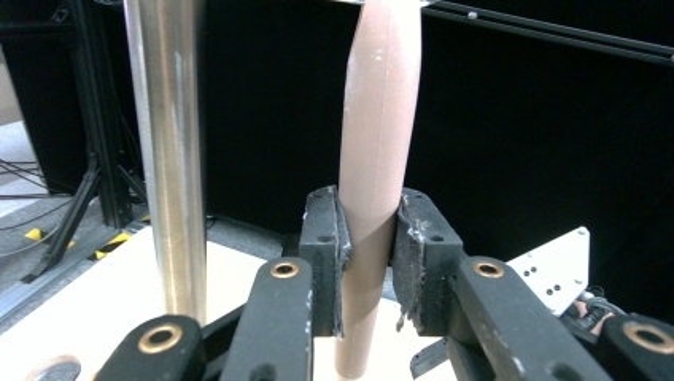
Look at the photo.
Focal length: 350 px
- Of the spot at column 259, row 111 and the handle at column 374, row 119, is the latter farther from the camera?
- nope
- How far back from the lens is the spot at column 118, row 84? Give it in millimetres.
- 1098 millimetres
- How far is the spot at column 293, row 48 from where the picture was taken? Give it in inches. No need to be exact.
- 33 inches
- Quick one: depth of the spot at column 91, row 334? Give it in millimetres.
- 410 millimetres
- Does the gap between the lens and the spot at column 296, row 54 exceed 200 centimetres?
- nope
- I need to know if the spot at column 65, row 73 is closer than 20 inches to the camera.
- nope
